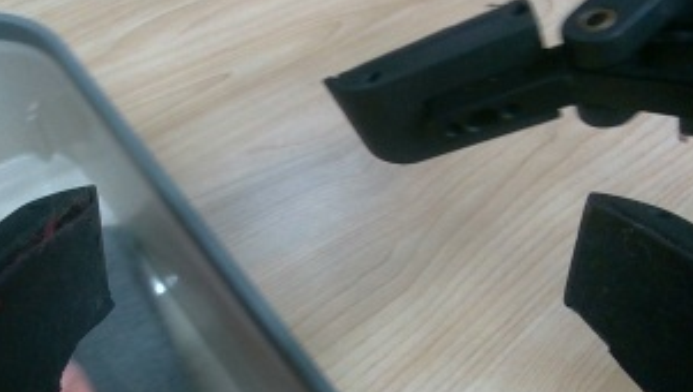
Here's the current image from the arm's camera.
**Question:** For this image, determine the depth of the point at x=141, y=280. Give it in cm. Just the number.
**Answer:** 23.6

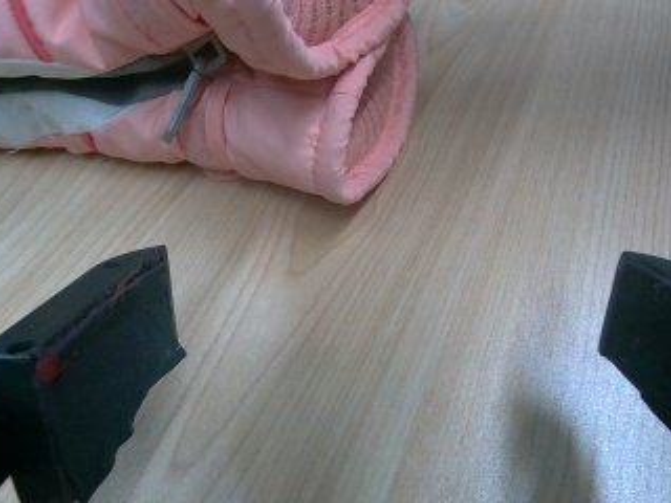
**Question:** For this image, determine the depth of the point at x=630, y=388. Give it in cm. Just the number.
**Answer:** 10.8

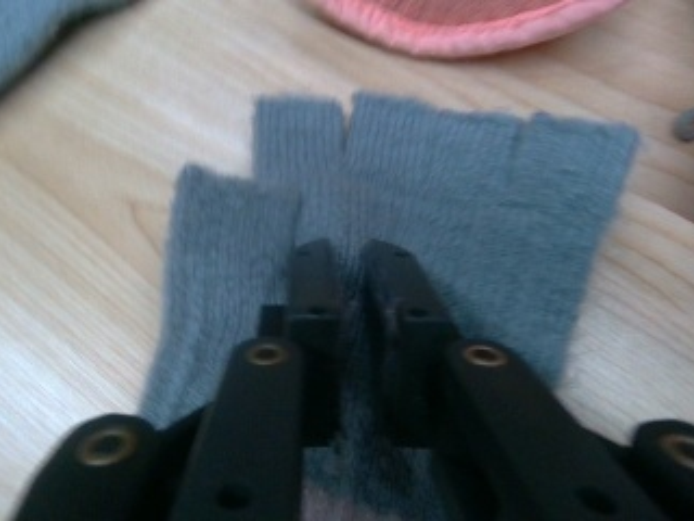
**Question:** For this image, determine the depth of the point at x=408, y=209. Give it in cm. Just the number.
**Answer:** 10.4

